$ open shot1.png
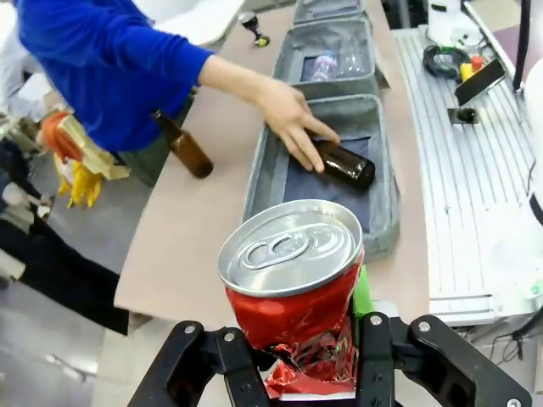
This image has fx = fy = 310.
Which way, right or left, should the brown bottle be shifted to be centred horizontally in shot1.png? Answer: right
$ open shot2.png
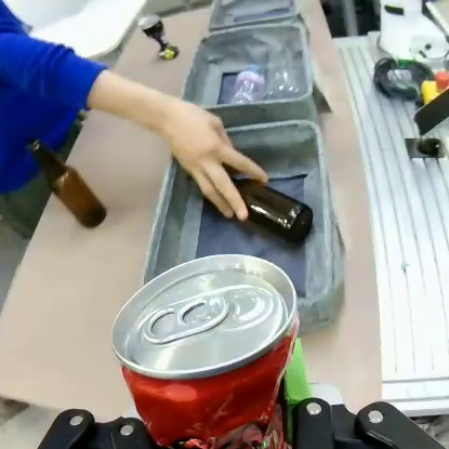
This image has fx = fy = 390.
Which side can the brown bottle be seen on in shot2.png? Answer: left
